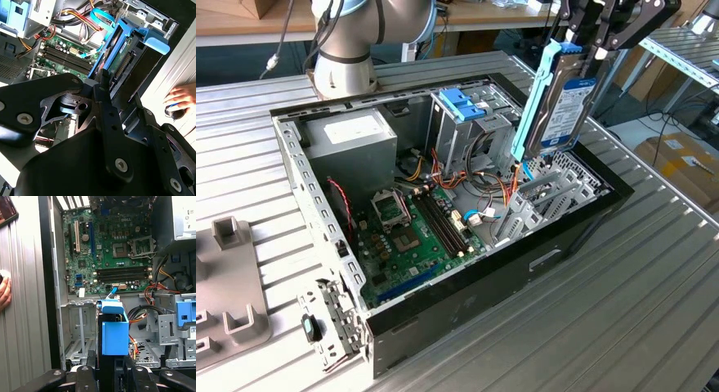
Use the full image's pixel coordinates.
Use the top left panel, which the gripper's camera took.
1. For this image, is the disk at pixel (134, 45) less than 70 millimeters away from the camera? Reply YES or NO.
NO
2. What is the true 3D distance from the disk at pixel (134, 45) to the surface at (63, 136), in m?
about 0.397 meters
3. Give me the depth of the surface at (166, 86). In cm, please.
about 53.2 centimeters
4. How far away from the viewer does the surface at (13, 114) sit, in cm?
about 6.9 centimeters
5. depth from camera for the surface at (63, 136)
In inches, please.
about 18.6 inches
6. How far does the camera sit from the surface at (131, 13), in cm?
about 27.7 centimeters
